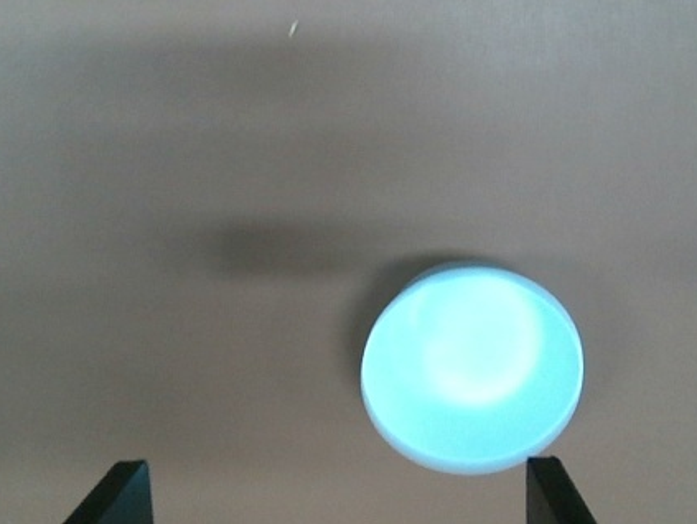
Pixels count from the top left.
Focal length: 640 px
What is the distance between the camera and the surface at (404, 221)? Round it.
about 36 cm
Is the surface at (582, 508) farther from the camera than the surface at (195, 407), or is it the other way around?
the surface at (195, 407)
Distance between the surface at (195, 407) and the surface at (582, 508) please
Round it.
about 33 cm
